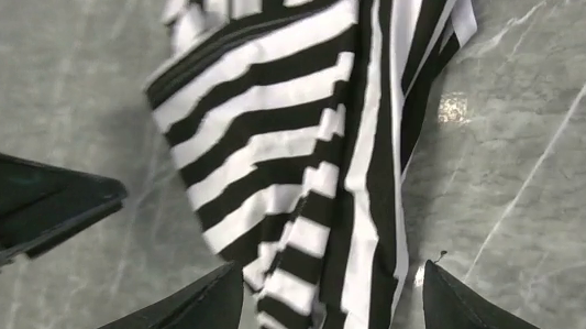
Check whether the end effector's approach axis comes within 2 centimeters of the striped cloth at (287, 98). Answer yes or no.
No
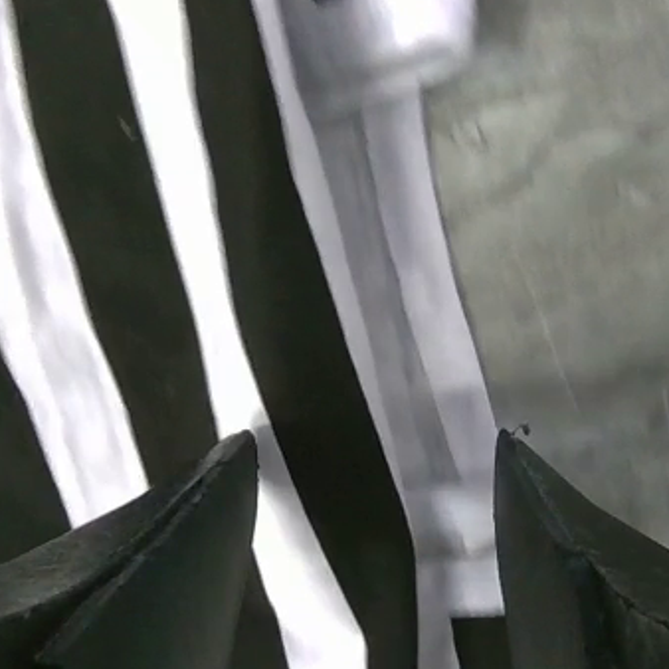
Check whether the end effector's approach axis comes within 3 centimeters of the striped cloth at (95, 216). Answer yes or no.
No
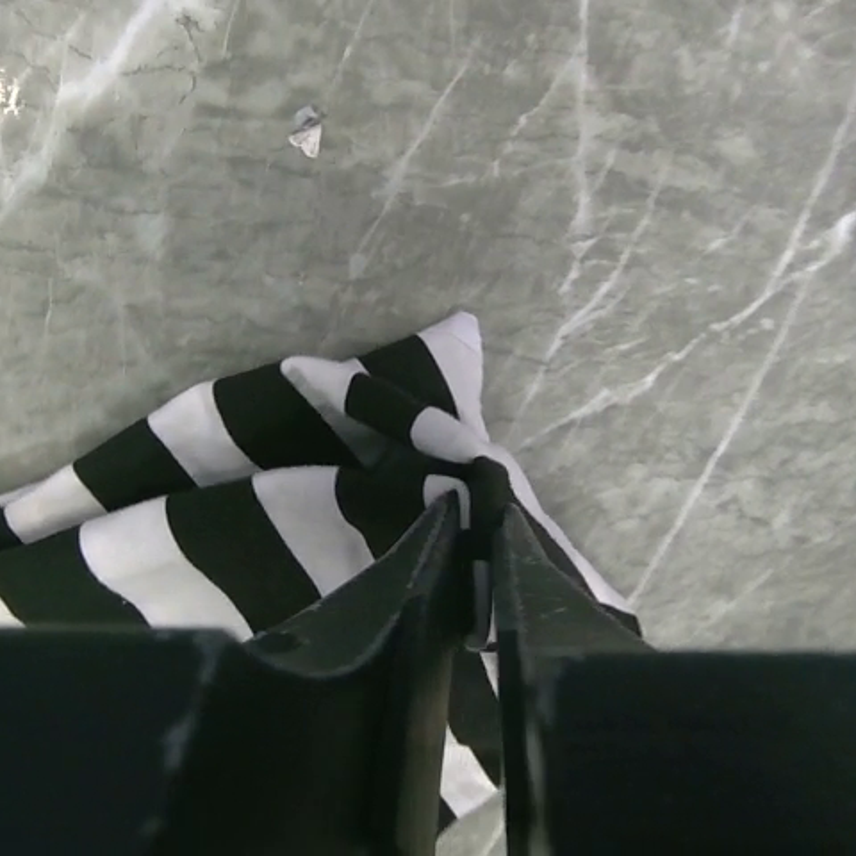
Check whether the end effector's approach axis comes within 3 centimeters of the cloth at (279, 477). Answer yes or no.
No
